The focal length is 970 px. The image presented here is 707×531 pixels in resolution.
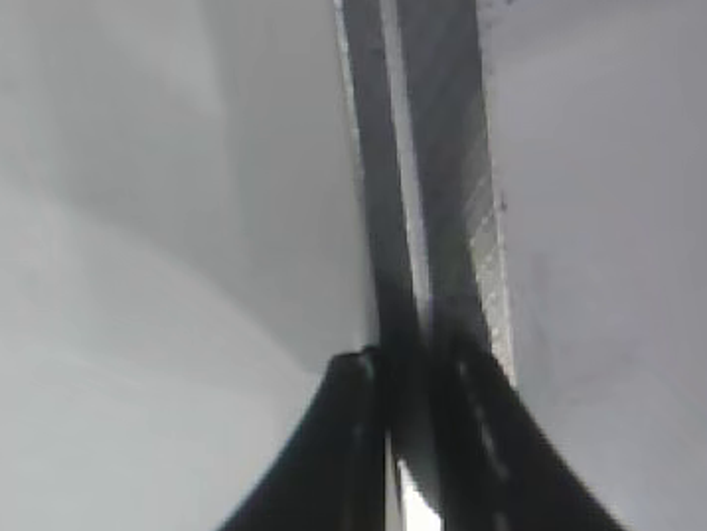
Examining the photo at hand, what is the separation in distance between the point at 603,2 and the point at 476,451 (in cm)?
5.3

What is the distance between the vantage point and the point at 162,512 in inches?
5.32

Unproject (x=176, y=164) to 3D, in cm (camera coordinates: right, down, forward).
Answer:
(-2.1, -1.2, 11.8)

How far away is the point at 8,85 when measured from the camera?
0.114m

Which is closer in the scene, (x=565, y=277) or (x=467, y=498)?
(x=467, y=498)

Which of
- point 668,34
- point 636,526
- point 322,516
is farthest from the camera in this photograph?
point 636,526

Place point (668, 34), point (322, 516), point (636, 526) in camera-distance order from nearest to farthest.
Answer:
point (322, 516) → point (668, 34) → point (636, 526)

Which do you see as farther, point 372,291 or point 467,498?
point 372,291

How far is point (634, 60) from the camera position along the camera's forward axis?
11.2 cm

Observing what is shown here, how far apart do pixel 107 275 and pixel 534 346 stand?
0.179 ft

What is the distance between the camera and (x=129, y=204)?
12.0 cm

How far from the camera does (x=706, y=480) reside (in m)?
0.134

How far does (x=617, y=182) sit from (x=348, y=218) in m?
0.033

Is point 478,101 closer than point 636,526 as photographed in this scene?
Yes

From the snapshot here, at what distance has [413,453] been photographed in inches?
5.08

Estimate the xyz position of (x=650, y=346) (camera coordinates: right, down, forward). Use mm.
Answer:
(39, 10, 126)

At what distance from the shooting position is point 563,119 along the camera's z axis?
114 millimetres

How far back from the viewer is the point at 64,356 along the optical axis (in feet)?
0.416

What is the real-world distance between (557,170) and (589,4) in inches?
0.79

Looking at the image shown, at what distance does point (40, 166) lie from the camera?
118mm

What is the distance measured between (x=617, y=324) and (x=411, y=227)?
30mm

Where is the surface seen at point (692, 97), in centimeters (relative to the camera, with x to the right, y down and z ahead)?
(4.1, -2.0, 11.4)

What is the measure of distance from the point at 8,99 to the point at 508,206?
61 millimetres
